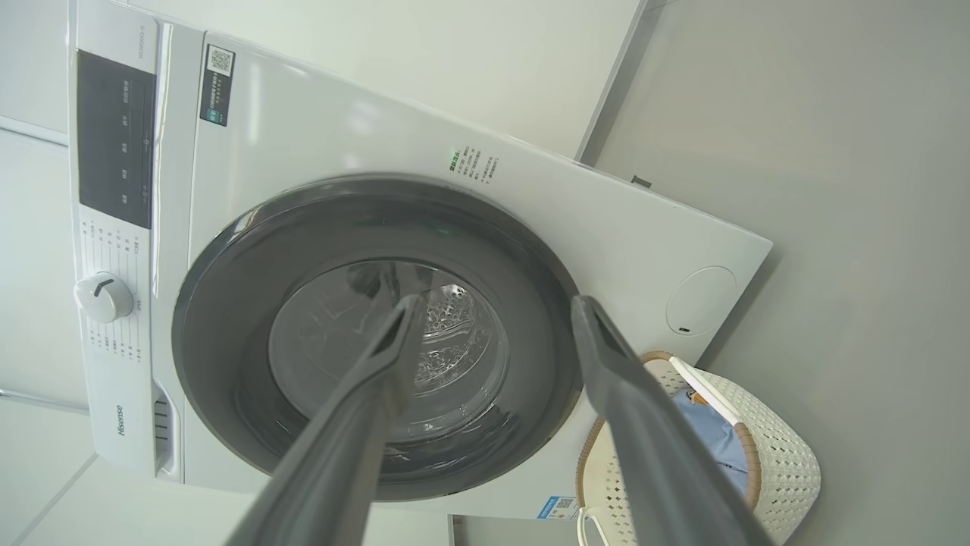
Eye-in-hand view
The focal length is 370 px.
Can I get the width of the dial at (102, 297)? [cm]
5.5 cm wide.
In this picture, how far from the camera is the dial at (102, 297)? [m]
Roughly 0.372 m from the viewpoint.
